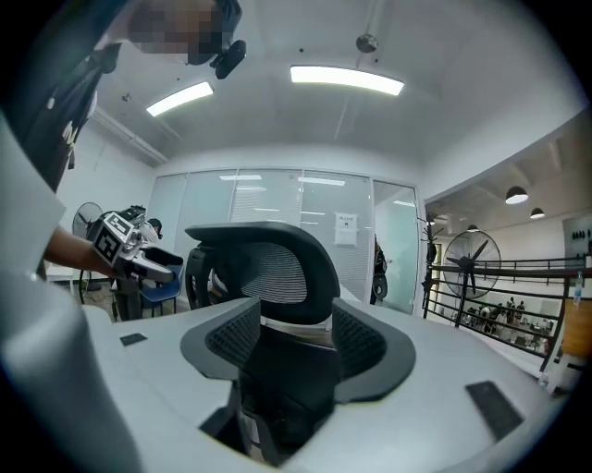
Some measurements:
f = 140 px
> What is the distance between the camera and the point at (391, 219)?
1.87m
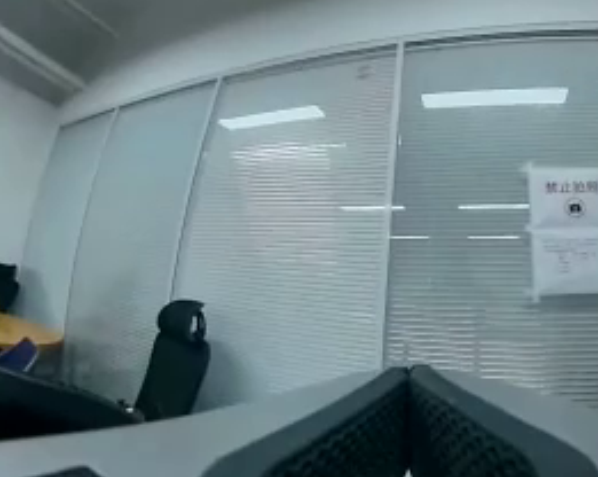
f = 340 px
> What is the distance between the camera and the point at (287, 271)?
1.38m
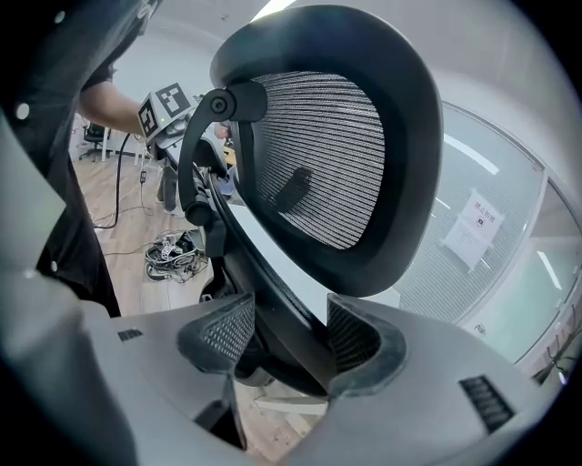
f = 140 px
> What is the distance between the camera and the point at (174, 287)?
0.73m
